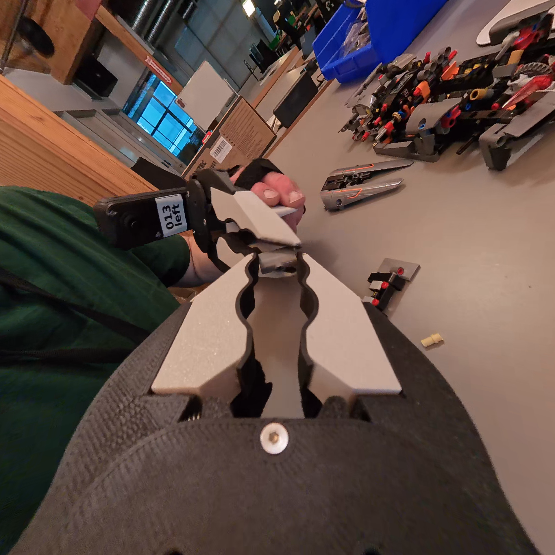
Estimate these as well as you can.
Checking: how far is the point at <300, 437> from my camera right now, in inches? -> 2.0 in
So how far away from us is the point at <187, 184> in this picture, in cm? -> 23.1 cm
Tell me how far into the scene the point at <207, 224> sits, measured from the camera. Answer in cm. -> 22.1 cm
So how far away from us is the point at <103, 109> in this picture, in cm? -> 423.3 cm
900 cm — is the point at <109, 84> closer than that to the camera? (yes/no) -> yes
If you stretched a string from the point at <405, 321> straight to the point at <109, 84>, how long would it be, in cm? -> 648.4 cm
